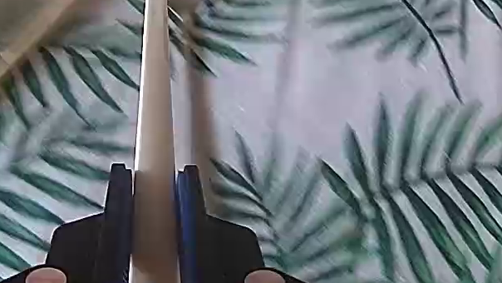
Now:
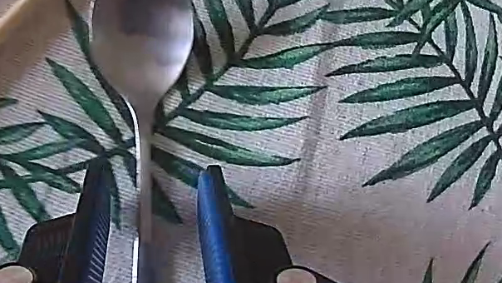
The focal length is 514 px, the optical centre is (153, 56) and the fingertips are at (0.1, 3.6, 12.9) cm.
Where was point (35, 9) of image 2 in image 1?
out of view
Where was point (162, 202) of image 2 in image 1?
[197, 61]
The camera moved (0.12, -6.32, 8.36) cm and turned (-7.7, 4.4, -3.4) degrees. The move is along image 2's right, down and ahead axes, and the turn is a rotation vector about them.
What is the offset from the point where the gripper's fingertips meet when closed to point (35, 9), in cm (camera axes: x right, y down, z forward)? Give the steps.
In image 1: out of view, so can't triangulate
Estimated depth ~ 15.7 cm
Right of the camera = (x - centre x) * depth / focal length = (35 - 153) * 15.7 / 514 = -3.6 cm
Down from the camera = (y - centre y) * depth / focal length = (9 - 56) * 15.7 / 514 = -1.4 cm
From the fingertips = (right, down, depth) - fingertips = (-3.6, -1.4, 15.7) - (0.1, 3.6, 12.9) = (-3.7, -5.0, 2.8) cm
Between the fingers? no
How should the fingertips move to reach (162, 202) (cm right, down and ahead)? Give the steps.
In image 1: (197, 61)
Lens distortion: small
Corrected for the turn = (197, 61) rotated by (7.7, -4.4, 3.4) degrees = (159, -7)
Parallax in y = -7 - 202 = -209 px
Pixels from centre = -7 - 56 = -63 px
Depth = (focal length * move down - pixels from centre * move ahead) / parallax = (514 * (-6.32) - (-63) * 8.36) / (-209) = (-3248.48 - (-526.68)) / (-209) = -2721.8 / (-209) = 13.0 cm
Right of the camera = (x - centre x) * depth / focal length = (162 - 153) * 13.0 / 514 = 0.2 cm
Down from the camera = (y - centre y) * depth / focal length = (202 - 56) * 13.0 / 514 = 3.7 cm
From the fingertips = (right, down, depth) - fingertips = (0.2, 3.7, 13.0) - (0.1, 3.6, 12.9) = (0.1, 0.1, 0.1) cm
Between the fingers? yes
